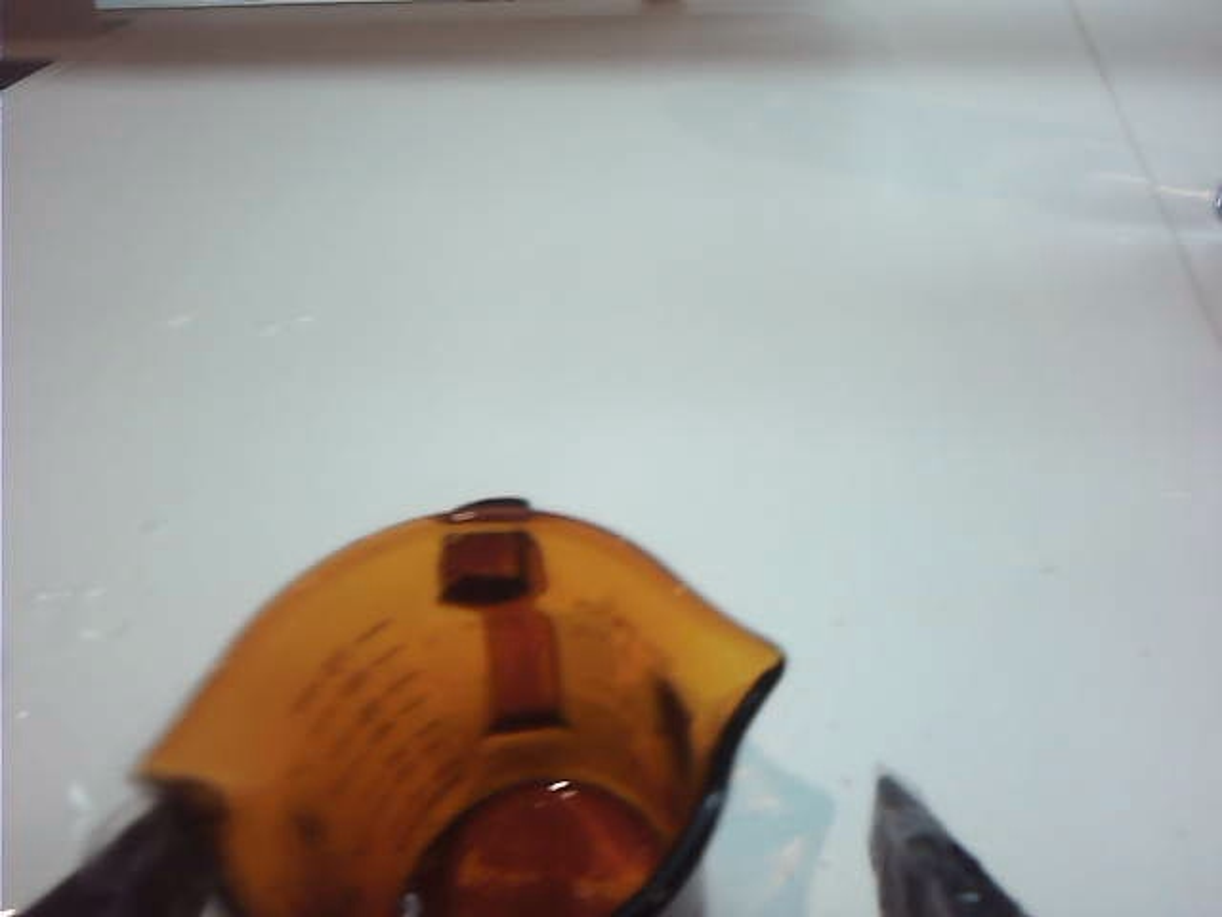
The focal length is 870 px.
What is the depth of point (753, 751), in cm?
15.3
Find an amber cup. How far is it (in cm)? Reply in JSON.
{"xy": [520, 763], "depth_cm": 13.4}
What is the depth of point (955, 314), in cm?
24.1
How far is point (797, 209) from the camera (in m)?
0.292
